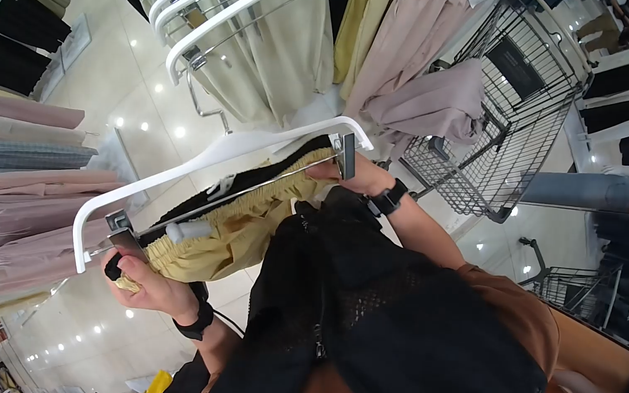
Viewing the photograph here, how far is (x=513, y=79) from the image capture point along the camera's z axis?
0.753 m

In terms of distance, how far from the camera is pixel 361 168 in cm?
36.9

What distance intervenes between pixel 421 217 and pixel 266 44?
0.570 metres

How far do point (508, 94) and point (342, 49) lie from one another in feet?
2.562

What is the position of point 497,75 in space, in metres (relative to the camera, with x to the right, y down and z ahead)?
(0.817, -0.509, 0.813)

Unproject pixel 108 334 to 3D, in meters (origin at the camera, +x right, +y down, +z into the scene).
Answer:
(-2.047, 1.469, 1.684)

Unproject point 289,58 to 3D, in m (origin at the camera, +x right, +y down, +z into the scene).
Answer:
(-0.072, -0.425, 0.704)

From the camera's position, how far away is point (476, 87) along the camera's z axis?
567 millimetres

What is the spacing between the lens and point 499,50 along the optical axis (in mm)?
711

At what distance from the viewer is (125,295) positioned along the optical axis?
0.605 ft

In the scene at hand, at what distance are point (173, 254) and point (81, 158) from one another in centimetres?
139.0

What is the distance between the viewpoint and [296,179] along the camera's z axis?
1.064 feet

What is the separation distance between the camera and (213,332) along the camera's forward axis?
29.4 cm

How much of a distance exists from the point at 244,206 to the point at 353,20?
27.41 inches

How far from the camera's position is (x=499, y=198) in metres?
0.715

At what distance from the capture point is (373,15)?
492mm
